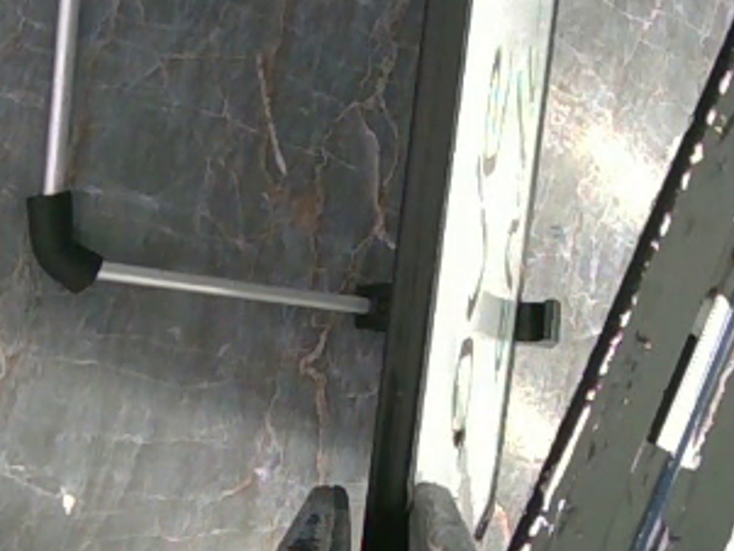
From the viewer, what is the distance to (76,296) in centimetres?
27.1

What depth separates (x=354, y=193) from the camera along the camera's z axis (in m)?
0.322

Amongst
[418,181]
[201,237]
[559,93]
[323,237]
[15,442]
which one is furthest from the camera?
[559,93]

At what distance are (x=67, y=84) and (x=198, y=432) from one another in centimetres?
9.8

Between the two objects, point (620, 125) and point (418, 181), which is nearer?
point (418, 181)

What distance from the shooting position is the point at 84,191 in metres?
0.271

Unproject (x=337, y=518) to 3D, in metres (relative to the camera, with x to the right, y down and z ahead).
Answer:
(-0.004, 0.030, 0.127)

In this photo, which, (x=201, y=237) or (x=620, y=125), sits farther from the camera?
(x=620, y=125)

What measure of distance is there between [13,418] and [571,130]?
0.215 m

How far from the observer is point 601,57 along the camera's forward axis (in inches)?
15.08

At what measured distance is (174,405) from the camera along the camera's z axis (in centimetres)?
28.8

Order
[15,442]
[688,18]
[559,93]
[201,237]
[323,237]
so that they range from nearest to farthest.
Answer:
[15,442]
[201,237]
[323,237]
[559,93]
[688,18]

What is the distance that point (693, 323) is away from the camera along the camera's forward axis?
42.5 centimetres

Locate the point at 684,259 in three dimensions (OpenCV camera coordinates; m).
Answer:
(0.126, -0.006, 0.420)

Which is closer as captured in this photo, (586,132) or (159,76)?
(159,76)

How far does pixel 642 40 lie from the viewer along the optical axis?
39.6 cm

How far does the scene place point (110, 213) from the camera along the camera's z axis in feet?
0.903

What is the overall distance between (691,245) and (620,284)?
45mm

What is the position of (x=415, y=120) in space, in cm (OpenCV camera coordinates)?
(0.6, -1.9, 13.1)

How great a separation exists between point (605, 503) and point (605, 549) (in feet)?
0.062

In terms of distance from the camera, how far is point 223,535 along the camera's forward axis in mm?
299

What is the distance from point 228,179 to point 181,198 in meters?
0.015

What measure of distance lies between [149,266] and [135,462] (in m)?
0.053
